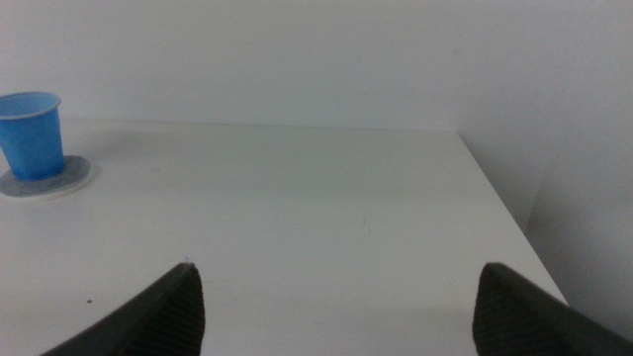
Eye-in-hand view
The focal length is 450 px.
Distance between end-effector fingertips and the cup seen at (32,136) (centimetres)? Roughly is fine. 44cm
